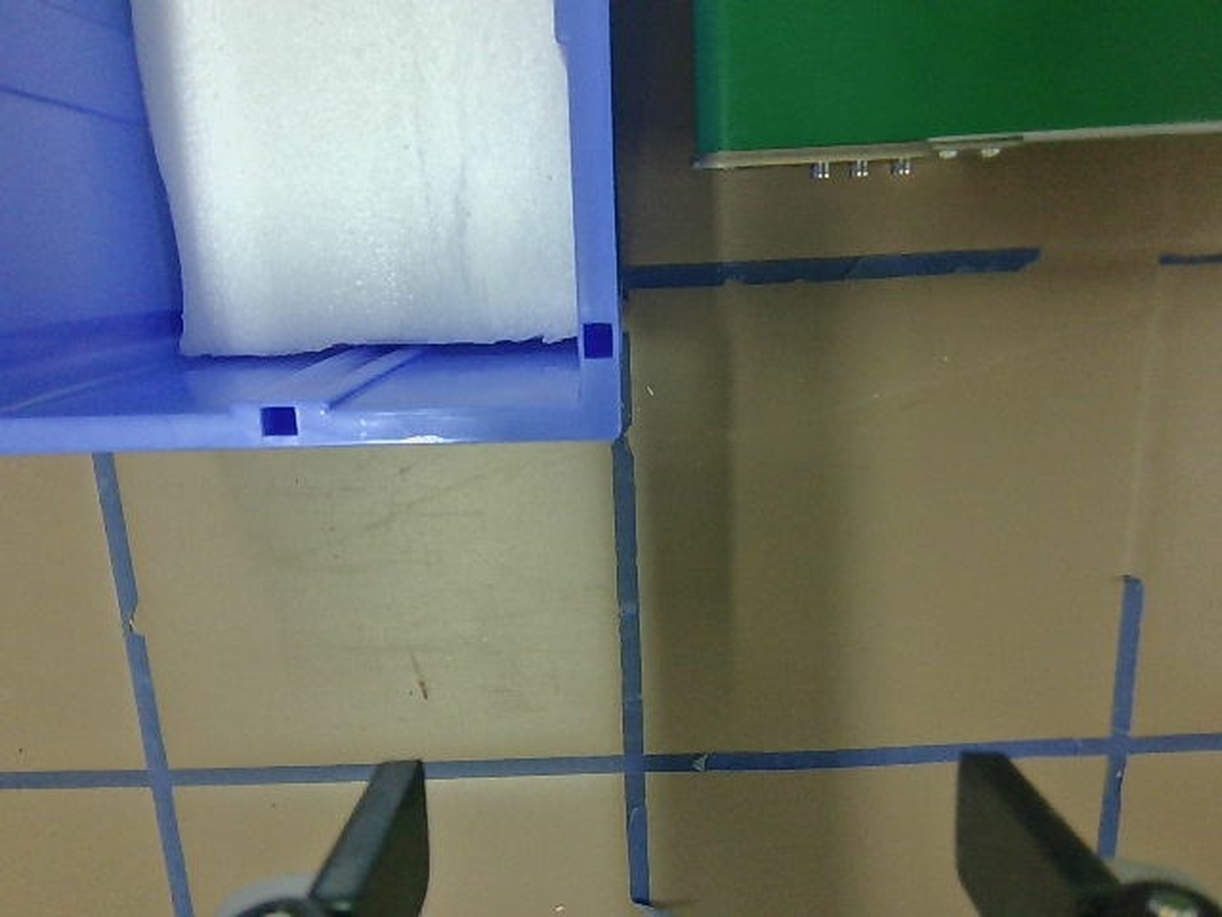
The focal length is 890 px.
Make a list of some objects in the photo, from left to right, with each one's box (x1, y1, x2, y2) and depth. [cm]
1. blue plastic bin: [0, 0, 621, 453]; 31.5 cm
2. white foam block: [134, 0, 577, 355]; 34.6 cm
3. green metal box: [695, 0, 1222, 166]; 29.9 cm

